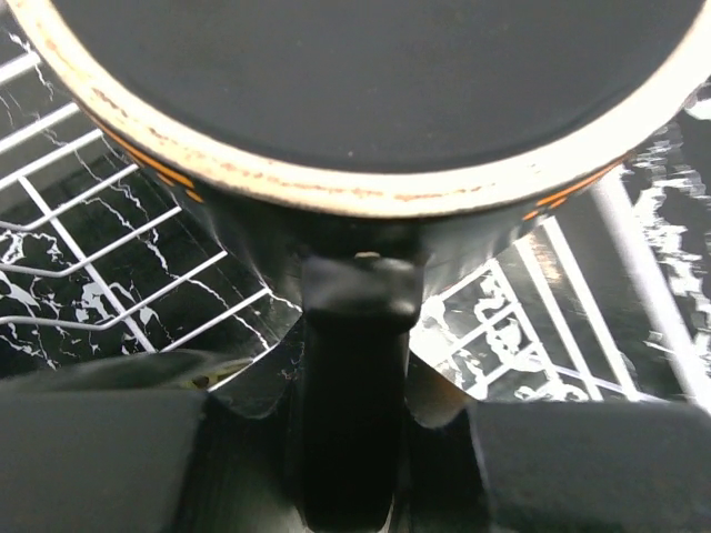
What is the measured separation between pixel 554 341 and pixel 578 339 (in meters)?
0.019

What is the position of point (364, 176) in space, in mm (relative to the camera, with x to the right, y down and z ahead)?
(1, -11, 51)

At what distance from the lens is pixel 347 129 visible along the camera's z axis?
2.07 inches

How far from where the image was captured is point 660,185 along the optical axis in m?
0.304

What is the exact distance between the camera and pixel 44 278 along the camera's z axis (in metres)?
0.237

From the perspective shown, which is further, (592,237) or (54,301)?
(592,237)

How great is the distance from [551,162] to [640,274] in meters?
0.317

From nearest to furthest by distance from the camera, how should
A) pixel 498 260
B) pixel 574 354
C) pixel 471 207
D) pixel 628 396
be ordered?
pixel 471 207
pixel 628 396
pixel 498 260
pixel 574 354

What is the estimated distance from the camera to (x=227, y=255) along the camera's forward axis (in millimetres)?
254

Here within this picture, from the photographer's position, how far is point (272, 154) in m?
0.052

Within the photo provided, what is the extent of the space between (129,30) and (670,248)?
0.365 meters

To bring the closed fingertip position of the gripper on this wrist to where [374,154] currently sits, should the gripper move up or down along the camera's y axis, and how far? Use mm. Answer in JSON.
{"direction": "up", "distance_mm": 33}

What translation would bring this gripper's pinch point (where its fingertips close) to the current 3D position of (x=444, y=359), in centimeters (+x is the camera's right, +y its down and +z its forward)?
(6.0, 4.0, 13.8)

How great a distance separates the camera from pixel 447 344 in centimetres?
28.7

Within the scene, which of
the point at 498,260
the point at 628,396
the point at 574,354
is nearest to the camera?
the point at 628,396

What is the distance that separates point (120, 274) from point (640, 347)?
1.168 feet

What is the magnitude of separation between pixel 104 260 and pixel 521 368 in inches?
8.93

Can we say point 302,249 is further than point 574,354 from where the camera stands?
No

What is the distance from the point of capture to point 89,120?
0.232 m

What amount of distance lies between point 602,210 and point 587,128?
0.287m

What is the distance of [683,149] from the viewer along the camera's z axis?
305mm

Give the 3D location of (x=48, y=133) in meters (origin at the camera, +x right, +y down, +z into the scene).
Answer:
(-0.165, -0.073, 0.229)

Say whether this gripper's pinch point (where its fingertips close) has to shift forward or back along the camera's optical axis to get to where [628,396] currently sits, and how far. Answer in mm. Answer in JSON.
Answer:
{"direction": "back", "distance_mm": 68}

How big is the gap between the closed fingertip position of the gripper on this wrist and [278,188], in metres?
0.102

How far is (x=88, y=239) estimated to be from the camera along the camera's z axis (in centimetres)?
23.9

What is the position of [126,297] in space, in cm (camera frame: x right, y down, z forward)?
(-13.2, 1.5, 24.6)
